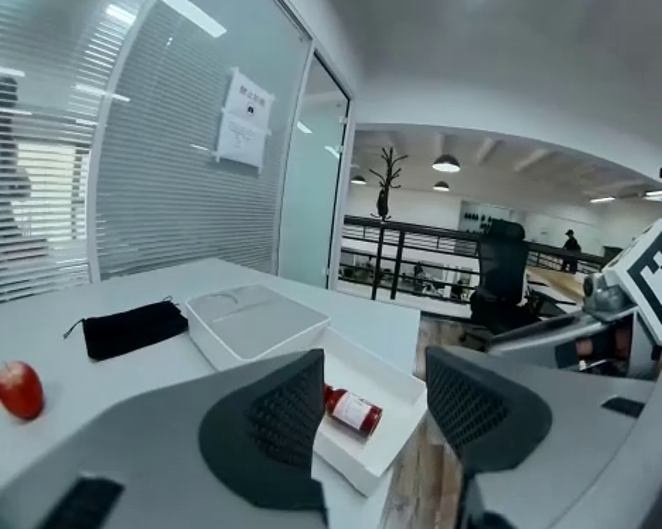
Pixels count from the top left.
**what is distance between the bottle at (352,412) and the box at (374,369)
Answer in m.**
0.11 metres

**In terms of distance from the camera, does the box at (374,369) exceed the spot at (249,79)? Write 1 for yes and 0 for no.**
0

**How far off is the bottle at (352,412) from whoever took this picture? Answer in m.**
0.24 metres

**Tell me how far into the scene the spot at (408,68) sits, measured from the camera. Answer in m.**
1.74 metres

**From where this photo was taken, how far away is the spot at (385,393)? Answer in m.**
0.32 metres

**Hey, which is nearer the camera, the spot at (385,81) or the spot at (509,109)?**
The spot at (509,109)

